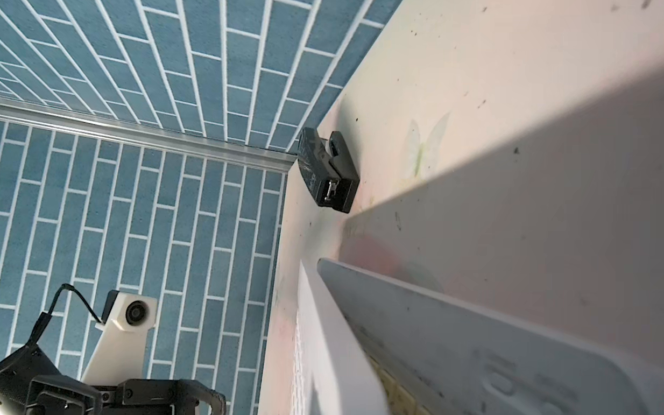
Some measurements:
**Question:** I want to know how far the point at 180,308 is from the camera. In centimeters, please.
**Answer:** That's 66.4 centimeters.

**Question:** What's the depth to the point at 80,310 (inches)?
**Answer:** Roughly 24.0 inches from the viewpoint.

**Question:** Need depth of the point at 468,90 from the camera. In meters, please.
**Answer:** About 0.165 meters.

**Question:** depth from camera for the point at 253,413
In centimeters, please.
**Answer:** The point at 253,413 sits about 67.7 centimeters away.

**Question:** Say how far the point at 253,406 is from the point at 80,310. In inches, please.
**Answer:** 14.5 inches or so.

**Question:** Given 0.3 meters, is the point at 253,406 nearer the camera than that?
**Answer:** no

